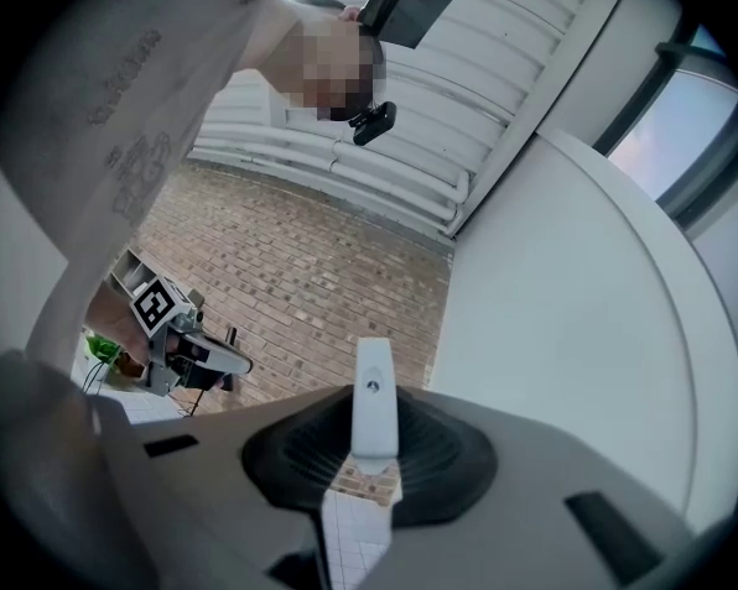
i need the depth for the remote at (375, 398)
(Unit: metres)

0.08 metres

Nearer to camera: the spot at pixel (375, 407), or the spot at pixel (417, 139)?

The spot at pixel (375, 407)

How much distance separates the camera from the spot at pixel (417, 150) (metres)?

1.26 metres

